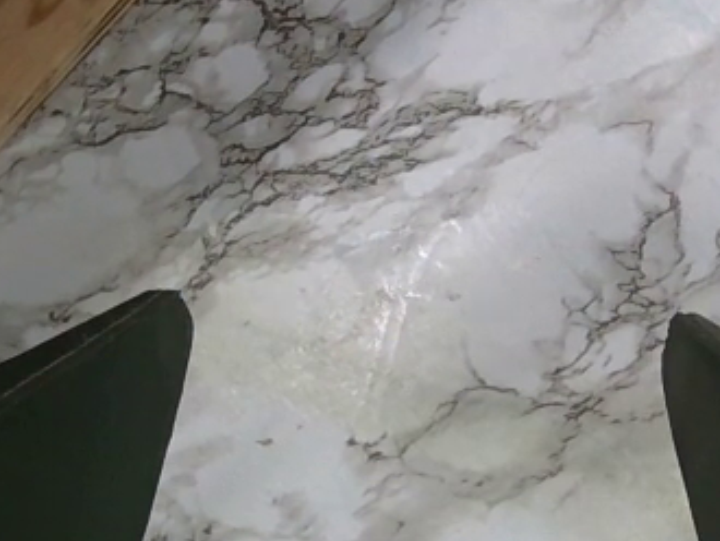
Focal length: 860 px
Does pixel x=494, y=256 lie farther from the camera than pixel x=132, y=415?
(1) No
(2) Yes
(2)
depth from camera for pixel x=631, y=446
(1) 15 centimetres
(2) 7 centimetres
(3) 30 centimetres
(3)
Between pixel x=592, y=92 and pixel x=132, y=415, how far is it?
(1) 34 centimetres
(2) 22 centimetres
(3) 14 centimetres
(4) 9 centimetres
(2)
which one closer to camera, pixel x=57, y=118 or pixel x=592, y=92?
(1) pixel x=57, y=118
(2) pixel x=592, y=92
(2)
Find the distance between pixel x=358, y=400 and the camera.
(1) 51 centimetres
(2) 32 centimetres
(2)
